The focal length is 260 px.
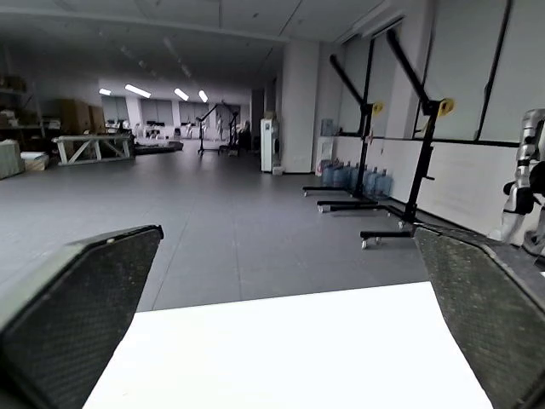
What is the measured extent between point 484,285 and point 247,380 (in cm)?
27.7

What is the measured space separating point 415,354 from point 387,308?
85mm

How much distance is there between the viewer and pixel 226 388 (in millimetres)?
266

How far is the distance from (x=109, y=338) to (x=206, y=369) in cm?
25.9

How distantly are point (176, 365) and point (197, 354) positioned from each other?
0.025m

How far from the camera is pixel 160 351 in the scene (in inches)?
12.10

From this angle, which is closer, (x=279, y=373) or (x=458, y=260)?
(x=458, y=260)

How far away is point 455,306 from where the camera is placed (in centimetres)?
7.6

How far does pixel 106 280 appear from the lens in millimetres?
69

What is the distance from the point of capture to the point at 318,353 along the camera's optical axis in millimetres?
312

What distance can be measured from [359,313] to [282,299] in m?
0.117

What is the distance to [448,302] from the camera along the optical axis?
7.9 centimetres

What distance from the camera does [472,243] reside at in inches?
2.70

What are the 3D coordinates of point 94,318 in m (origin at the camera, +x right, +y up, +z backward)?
(-0.047, -0.025, -0.064)

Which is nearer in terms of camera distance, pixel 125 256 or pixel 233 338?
pixel 125 256

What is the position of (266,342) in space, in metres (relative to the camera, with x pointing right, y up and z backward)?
(-0.020, -0.157, -0.326)

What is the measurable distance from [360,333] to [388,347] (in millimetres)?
36

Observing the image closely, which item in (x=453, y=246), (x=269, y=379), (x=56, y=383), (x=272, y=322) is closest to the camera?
(x=56, y=383)

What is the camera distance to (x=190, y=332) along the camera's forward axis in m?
0.335

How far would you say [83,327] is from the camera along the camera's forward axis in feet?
0.198

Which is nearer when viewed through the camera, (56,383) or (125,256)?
(56,383)

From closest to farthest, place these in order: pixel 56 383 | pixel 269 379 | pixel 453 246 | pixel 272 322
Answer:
pixel 56 383, pixel 453 246, pixel 269 379, pixel 272 322

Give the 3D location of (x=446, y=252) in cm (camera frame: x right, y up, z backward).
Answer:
(4.9, -1.0, -7.7)
